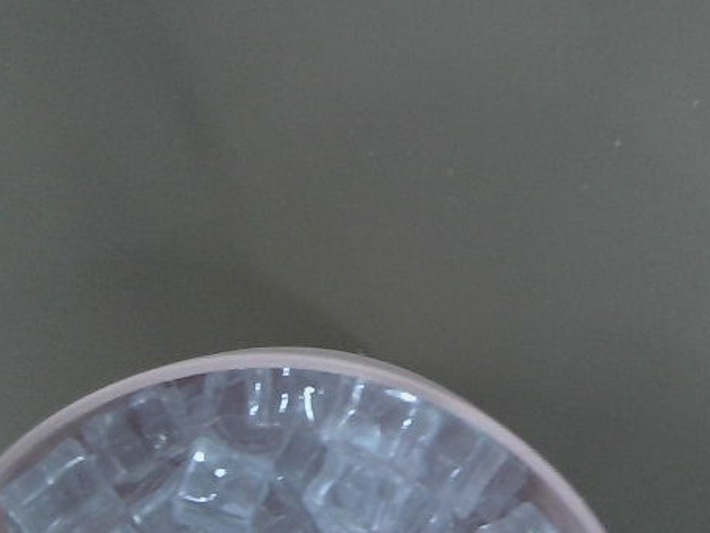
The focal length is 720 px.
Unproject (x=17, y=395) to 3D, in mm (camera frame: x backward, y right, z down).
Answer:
(-287, -129, 49)

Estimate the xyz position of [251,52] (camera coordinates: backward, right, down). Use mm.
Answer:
(-265, -38, -78)

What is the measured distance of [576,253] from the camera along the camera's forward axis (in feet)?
0.883

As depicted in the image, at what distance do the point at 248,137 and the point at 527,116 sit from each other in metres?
0.103

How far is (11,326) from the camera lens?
28.3cm

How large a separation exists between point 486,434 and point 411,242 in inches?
3.33

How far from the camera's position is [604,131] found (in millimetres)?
263

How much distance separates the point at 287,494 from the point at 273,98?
138 mm

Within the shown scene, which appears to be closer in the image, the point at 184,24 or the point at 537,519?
the point at 537,519

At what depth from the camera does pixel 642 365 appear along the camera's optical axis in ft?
0.899

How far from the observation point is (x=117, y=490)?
220 mm

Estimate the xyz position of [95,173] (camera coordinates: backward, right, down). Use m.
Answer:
(-0.274, -0.096, -0.034)

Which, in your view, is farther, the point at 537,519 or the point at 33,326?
the point at 33,326

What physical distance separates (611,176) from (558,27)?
0.191 ft

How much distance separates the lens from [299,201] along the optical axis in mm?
272

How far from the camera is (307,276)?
0.904 feet

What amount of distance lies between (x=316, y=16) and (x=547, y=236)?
11.7 cm

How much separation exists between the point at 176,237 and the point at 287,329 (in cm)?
5.4

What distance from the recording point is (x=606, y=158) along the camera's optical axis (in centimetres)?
26.4

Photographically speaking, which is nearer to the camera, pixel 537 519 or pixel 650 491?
pixel 537 519

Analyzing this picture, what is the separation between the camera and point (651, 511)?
282mm
